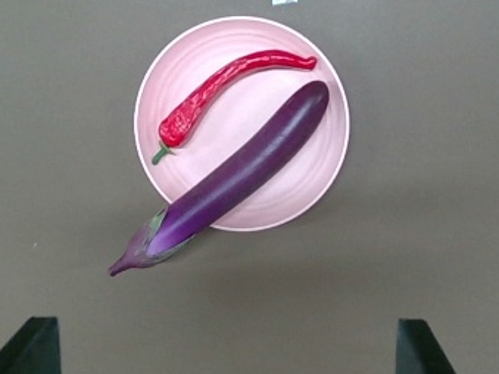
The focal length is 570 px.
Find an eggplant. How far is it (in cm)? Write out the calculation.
Position in the image: (286, 131)
Edges: (132, 267), (329, 94)
Apparent size = √((329 − 132)² + (267 − 94)²) = 262 px
Physical size ≈ 23.0 cm
Depth = focal length × physical size ÷ apparent size = 570 × 23.0 ÷ 262 = 50.0 cm
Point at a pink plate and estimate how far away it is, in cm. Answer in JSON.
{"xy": [208, 46], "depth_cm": 53.1}
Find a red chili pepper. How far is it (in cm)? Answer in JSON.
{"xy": [181, 120], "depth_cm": 52.0}
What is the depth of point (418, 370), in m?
0.126
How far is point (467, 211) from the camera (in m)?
0.544
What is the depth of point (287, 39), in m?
0.522
